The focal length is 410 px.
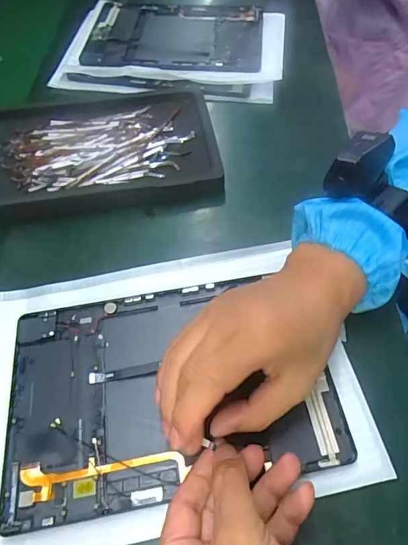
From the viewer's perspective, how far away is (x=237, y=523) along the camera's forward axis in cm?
20.6

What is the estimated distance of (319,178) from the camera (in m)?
0.414

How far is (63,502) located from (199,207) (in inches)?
10.42

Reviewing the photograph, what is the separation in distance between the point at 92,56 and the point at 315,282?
1.447 ft

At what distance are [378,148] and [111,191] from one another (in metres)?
0.241

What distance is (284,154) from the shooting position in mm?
449

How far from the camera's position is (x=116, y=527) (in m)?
0.270

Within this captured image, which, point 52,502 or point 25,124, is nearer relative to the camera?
point 52,502

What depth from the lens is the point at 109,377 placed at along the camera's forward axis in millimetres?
321

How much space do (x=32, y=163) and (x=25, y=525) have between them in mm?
316

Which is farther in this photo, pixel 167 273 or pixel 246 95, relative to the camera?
pixel 246 95

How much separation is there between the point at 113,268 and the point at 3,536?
0.205m

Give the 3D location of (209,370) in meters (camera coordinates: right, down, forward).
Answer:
(0.003, 0.053, 0.229)

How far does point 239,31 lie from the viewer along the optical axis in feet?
1.836

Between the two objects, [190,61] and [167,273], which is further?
[190,61]

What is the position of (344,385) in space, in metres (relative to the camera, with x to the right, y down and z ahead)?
(0.106, 0.085, 0.313)

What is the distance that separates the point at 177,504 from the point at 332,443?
11.5cm

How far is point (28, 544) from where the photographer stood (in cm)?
26.7

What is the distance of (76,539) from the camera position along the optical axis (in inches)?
10.52

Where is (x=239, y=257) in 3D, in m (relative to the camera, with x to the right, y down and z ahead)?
(0.033, -0.014, 0.375)

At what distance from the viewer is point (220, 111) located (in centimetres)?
48.9

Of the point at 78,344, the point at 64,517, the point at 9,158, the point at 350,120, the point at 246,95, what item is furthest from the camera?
the point at 350,120

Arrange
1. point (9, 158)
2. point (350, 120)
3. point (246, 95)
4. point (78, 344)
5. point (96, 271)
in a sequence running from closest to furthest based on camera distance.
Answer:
point (78, 344), point (96, 271), point (9, 158), point (246, 95), point (350, 120)
